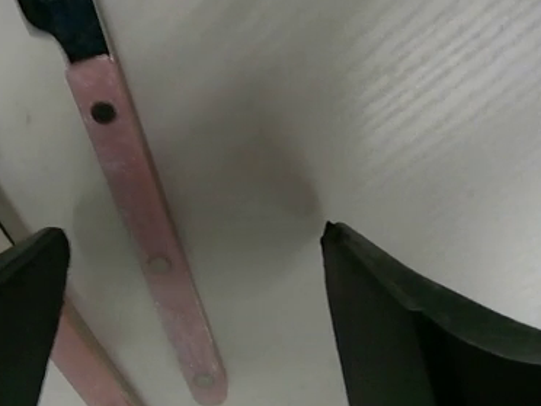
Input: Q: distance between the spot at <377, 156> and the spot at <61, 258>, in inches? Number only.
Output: 3
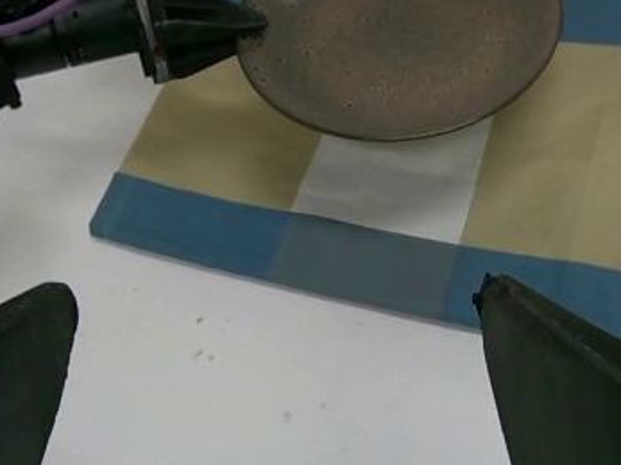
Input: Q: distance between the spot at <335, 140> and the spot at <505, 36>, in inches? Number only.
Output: 6
